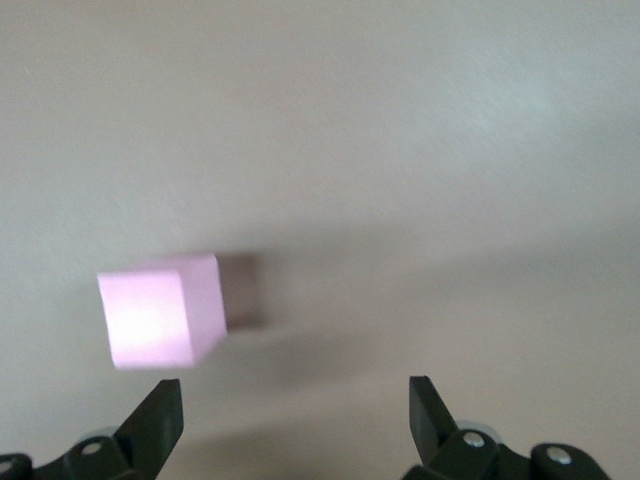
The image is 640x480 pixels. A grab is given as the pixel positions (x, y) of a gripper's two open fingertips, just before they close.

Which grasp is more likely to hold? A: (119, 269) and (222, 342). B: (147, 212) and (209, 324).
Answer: A

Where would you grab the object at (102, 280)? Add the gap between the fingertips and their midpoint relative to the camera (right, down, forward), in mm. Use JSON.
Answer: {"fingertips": [[135, 253], [202, 361]], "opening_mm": 90, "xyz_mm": [-109, 48, 275]}

